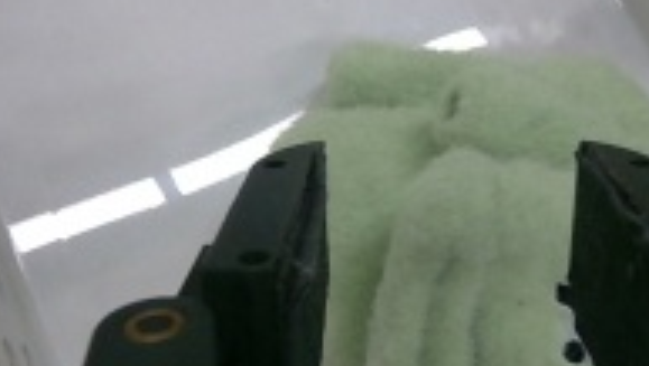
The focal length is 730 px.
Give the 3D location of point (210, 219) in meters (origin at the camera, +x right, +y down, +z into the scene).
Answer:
(-0.027, 0.009, 0.178)

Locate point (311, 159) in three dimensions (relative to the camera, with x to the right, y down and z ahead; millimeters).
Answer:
(-1, -3, 96)

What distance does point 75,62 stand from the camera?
0.18 metres

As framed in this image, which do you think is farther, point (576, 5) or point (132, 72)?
point (576, 5)

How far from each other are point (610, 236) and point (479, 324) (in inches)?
2.62

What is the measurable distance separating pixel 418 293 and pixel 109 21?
10.4 centimetres

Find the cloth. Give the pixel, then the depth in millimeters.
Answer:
(492, 233), 143 millimeters

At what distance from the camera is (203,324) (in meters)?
0.07

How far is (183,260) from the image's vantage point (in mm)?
174

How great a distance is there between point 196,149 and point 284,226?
0.350 feet

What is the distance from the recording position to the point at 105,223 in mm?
172

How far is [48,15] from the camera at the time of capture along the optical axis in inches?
7.16

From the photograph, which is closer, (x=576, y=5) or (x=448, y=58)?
(x=448, y=58)

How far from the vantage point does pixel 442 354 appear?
0.14 meters

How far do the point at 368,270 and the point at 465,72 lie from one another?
0.168ft

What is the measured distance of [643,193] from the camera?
82mm

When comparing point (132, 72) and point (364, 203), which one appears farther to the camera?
point (132, 72)

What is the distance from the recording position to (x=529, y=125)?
0.16 metres
